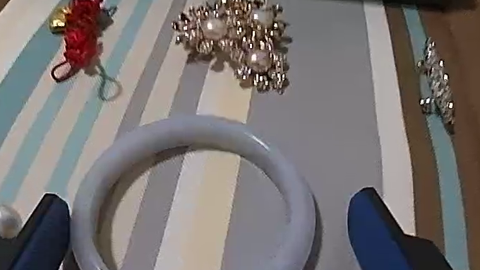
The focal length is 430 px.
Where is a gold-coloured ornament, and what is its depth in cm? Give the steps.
Position in the image: (240, 30)
Endpoints: (180, 14), (286, 54)
Span in pixels = sqrt((286 - 180)^2 + (54 - 14)^2) = 113 px
Actual span: about 4.7 cm
Depth = focal length * actual span / span in pixels = 430 * 4.7 / 113 = 17.9 cm
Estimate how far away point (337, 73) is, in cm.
16.1
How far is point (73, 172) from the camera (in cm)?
13.7
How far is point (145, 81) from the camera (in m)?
0.165
